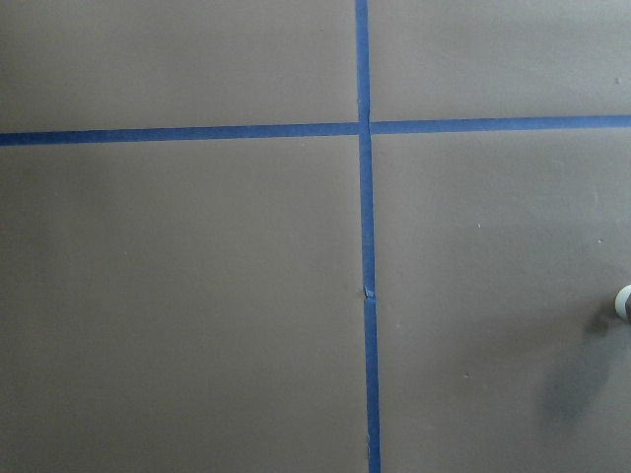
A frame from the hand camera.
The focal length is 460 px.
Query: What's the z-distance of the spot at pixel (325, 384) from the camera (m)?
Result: around 0.381 m
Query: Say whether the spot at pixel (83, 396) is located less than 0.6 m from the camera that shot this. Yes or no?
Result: yes
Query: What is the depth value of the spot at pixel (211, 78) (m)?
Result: around 0.370 m
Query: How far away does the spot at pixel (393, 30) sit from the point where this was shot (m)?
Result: around 0.369 m
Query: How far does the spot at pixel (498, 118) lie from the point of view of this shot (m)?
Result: around 0.372 m
